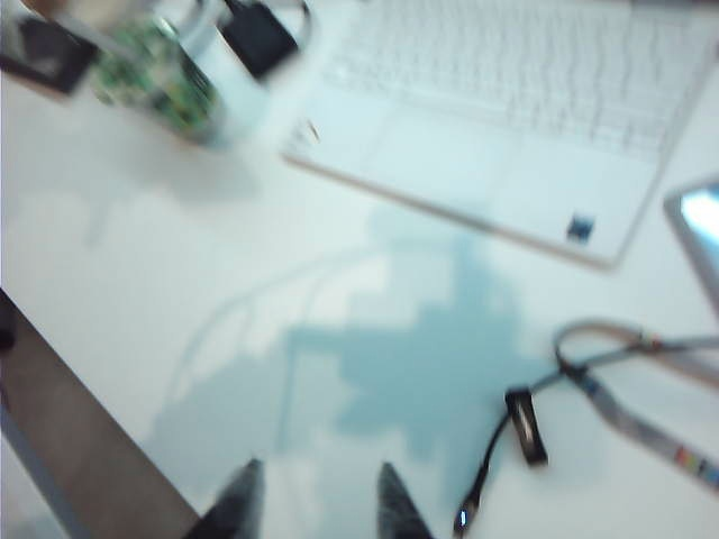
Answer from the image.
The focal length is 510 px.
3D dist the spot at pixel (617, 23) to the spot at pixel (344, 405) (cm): 36.5
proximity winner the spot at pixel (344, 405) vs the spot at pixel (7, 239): spot at pixel (344, 405)
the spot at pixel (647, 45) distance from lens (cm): 38.7
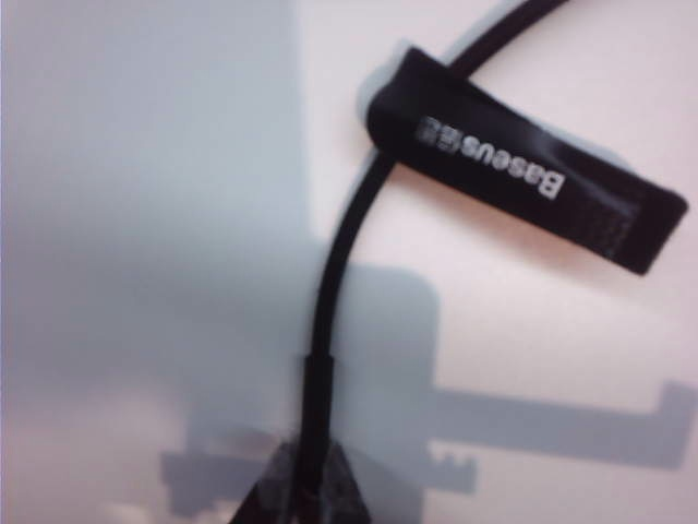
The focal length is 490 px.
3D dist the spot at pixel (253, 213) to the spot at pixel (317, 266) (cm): 1.5
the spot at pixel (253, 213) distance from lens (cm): 8.9
